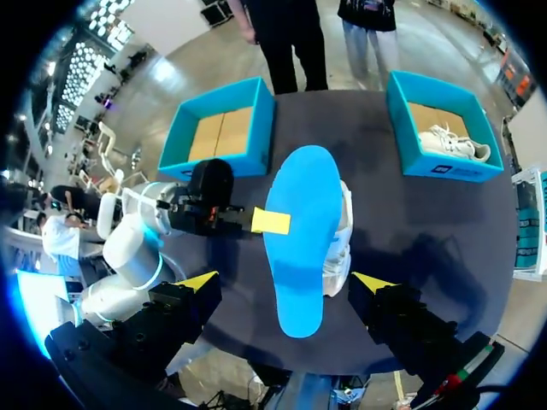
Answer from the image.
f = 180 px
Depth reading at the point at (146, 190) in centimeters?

That's 25.4 cm.

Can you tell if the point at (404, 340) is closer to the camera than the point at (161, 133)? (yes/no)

Yes

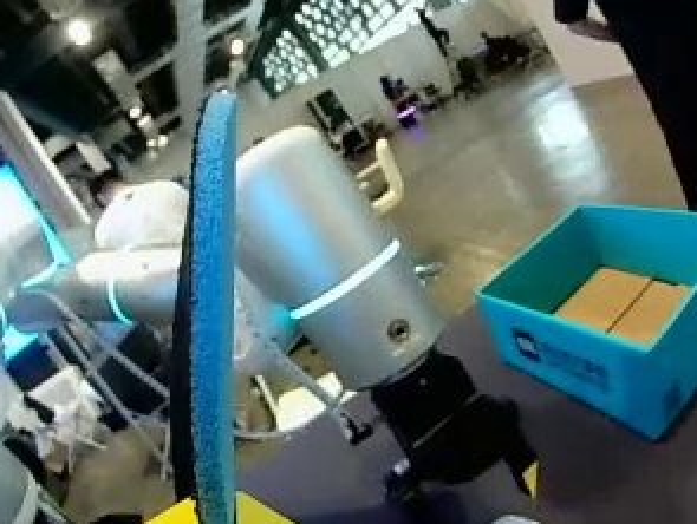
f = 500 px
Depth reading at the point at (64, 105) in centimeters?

That's 664.1 cm.

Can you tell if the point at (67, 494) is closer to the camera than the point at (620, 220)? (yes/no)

No

